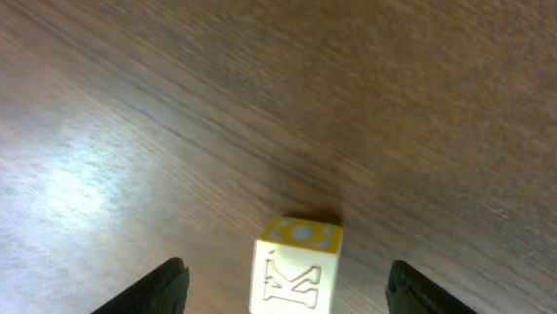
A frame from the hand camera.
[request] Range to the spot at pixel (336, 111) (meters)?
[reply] Its depth is about 0.133m.
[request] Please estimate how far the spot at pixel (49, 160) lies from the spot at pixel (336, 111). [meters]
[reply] About 0.155m.
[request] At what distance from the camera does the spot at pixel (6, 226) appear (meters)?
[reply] Roughly 0.187m.
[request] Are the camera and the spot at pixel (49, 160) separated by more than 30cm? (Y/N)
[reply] N
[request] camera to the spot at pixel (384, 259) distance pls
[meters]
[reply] 0.135m, roughly.
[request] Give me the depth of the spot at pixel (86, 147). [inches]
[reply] It's roughly 6.5in from the lens.
